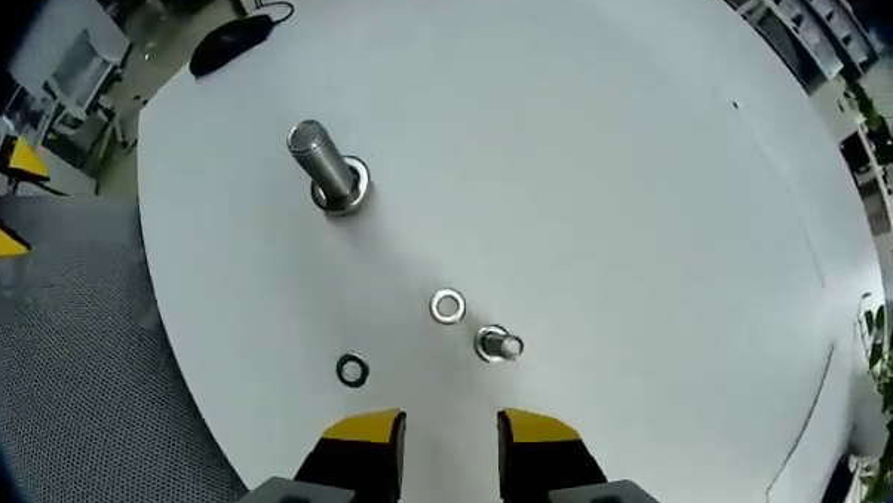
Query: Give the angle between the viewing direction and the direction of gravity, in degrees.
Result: 15 deg.
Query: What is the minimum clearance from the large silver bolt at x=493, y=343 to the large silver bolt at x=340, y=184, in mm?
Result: 94 millimetres.
